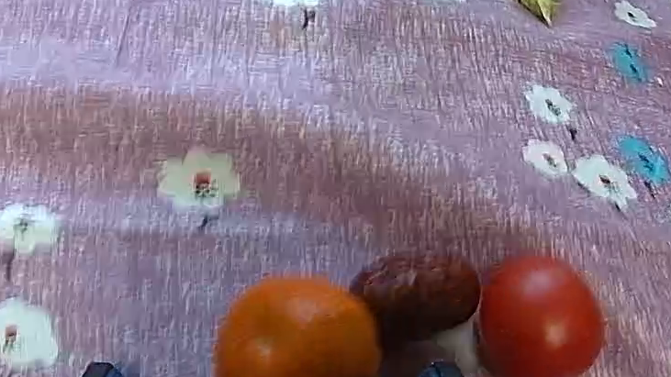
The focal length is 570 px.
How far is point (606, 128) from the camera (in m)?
0.180
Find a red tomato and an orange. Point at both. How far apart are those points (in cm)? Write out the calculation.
Red tomato: at (541, 327), depth ≈ 11.3 cm
Orange: at (296, 351), depth ≈ 10.5 cm
Offset in the image plane ≈ 5.4 cm
Depth offset = 11.3 - 10.5 = 0.8 cm
Total distance = sqrt(offset in the image plane^2 + depth offset^2) = sqrt(5.4^2 + 0.8^2) = 5.5 cm
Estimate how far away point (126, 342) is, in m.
0.126
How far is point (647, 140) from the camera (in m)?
0.181
